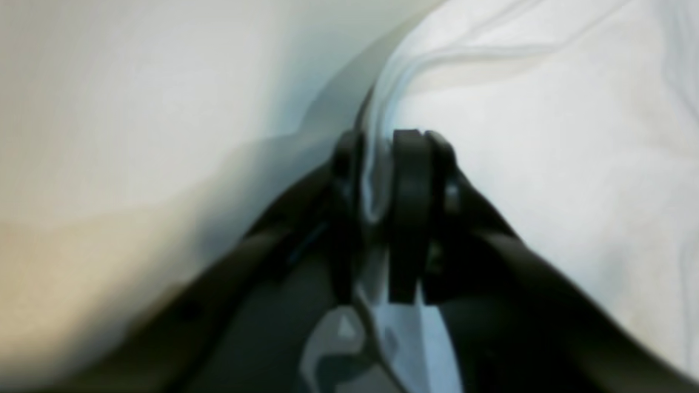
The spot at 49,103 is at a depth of 10 centimetres.
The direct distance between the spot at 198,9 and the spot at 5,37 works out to 4 centimetres.
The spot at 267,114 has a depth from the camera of 11 centimetres.
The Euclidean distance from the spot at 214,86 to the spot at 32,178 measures 5 centimetres.
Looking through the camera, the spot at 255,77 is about 11 centimetres away.
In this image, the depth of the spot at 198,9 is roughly 11 centimetres.
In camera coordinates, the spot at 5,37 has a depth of 10 centimetres.
